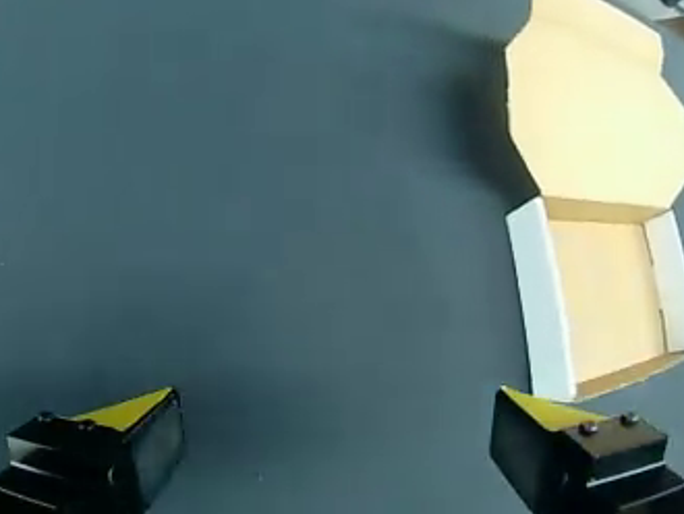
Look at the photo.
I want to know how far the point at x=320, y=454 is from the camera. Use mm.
Around 240 mm.
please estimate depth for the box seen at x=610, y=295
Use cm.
Around 33.7 cm.
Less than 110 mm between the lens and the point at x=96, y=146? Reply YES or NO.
NO.
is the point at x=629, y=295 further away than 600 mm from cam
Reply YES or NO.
NO.
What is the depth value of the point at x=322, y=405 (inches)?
Around 9.8 in.
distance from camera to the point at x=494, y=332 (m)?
Around 0.293 m.
